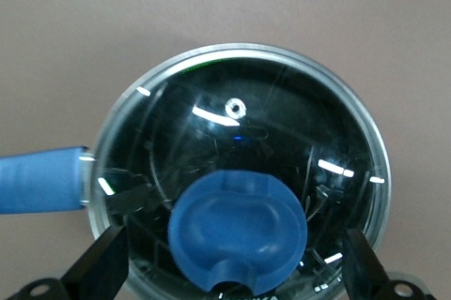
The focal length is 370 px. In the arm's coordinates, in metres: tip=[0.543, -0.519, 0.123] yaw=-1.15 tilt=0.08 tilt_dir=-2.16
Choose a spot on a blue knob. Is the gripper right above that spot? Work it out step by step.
Blue knob: pixel (239, 230)
Going straight down, the gripper lands at: (236, 235)
Offset right in the image ~ 0.001 m
Offset up in the image ~ 0.003 m
Image right, in the arm's axes = (cos(yaw), sin(yaw)) = (cos(-1.15), sin(-1.15)) = (0.408, -0.913)
Image up, in the arm's axes = (-sin(yaw), cos(yaw)) = (0.913, 0.408)
Move = offset right * image right + offset up * image up = 0.001 * (0.408, -0.913) + 0.003 * (0.913, 0.408) = (0.003, 0.000) m
Target = tip + move = (0.543, -0.519) + (0.003, 0.000) = (0.546, -0.519) m
Distance to move = sqrt(0.003**2 + 0.000**2) = 0.003 m
Lined up (within 0.02 m)? 0.003 < 0.02, so yes
